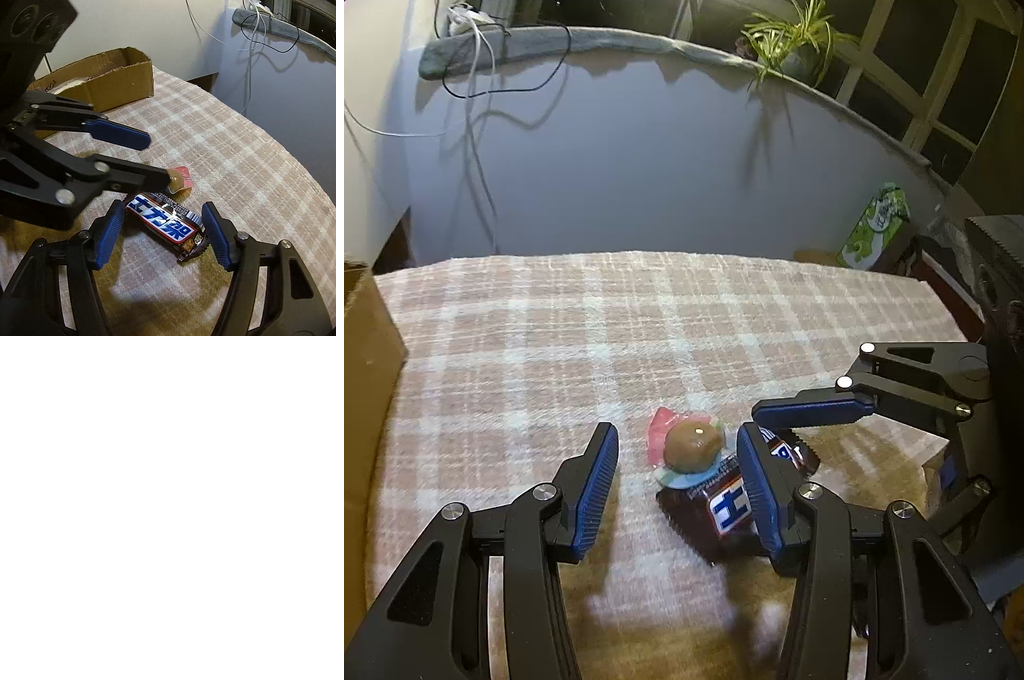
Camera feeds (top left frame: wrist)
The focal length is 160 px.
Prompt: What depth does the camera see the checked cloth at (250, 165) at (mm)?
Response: It's roughly 163 millimetres from the lens.

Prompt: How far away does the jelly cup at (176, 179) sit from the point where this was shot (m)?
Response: Around 0.134 metres.

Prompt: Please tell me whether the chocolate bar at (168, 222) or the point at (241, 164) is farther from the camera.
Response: The point at (241, 164) is the more distant one.

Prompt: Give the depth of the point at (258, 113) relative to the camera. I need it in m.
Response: 0.551 metres.

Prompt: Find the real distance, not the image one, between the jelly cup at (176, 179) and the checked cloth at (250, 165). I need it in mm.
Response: approx 92 millimetres

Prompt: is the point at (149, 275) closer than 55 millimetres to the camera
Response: no

